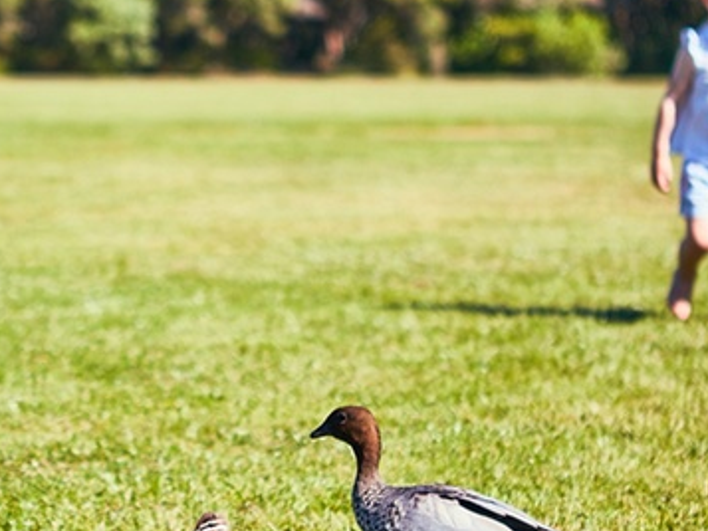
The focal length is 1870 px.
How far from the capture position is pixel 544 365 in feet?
36.4

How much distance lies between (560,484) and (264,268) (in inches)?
327

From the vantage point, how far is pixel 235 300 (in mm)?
13942

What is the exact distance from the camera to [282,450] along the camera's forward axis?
8796 mm

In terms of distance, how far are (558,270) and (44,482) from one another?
346 inches

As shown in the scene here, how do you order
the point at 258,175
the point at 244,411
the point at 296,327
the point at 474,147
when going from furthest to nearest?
the point at 474,147 → the point at 258,175 → the point at 296,327 → the point at 244,411

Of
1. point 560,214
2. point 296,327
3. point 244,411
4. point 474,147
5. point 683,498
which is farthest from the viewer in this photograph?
point 474,147

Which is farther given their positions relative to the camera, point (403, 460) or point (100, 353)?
point (100, 353)

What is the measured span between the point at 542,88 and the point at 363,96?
41.0ft

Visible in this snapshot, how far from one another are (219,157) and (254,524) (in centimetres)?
2547

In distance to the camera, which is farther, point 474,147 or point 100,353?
point 474,147

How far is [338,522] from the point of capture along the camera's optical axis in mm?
7407

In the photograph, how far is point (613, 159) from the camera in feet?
105

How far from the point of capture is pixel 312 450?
29.1 ft

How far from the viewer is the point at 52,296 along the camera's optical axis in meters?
13.9

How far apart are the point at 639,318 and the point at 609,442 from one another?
4378 millimetres

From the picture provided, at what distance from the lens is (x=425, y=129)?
42.1 meters

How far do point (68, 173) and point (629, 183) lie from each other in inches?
325

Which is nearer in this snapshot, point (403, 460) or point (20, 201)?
point (403, 460)

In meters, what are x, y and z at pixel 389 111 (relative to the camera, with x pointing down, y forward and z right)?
(-4.23, 52.12, 0.97)

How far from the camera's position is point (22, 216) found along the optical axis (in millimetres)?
20911

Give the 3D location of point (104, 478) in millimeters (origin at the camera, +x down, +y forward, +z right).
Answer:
(913, 7949, -1066)

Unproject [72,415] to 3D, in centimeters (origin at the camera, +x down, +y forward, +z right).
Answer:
(76, 940, -142)
